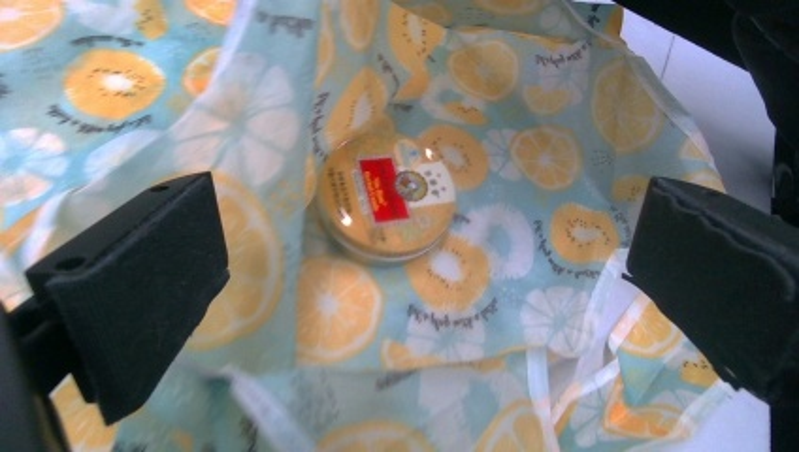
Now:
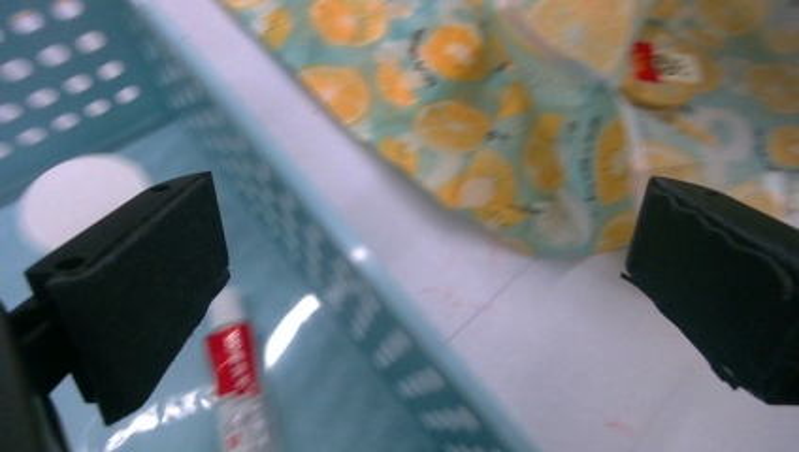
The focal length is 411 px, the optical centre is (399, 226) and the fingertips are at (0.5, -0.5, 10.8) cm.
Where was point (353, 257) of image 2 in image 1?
out of view
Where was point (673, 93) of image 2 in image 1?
[424, 228]
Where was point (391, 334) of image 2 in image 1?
out of view
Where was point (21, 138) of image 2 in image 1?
out of view
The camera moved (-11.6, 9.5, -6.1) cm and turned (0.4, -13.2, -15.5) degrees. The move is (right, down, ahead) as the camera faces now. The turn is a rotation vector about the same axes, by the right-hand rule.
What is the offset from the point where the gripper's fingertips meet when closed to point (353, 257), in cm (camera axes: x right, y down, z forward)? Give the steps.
In image 1: out of view, so can't triangulate
Depth: about 12.1 cm
Right of the camera = (x - centre x) * depth / focal length = (353 - 399) * 12.1 / 411 = -1.4 cm
Down from the camera = (y - centre y) * depth / focal length = (257 - 226) * 12.1 / 411 = 0.9 cm
Offset = (right, down, depth) - fingertips = (-1.4, 0.9, 12.1) - (0.5, -0.5, 10.8) = (-1.9, 1.4, 1.3) cm
Between the fingers? maybe
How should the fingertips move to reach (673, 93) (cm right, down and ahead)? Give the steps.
In image 1: (424, 228)
Lens distortion: small
Corrected for the turn = (424, 228) rotated by (-0.4, 13.2, 15.5) degrees = (519, 251)
Shift in y = 251 - 93 = 158 px
Pixels from centre = 251 - 226 = 25 px
Depth = (focal length * move down - pixels from centre * move ahead) / shift = (411 * 9.5 - 25 * (-6.1)) / 158 = (3904.5 - (-152.5)) / 158 = 4057 / 158 = 25.7 cm
Right of the camera: about 17.4 cm
Down from the camera: about -8.4 cm
Offset = (right, down, depth) - fingertips = (17.4, -8.4, 25.7) - (0.5, -0.5, 10.8) = (16.9, -7.9, 14.9) cm
Between the fingers? no
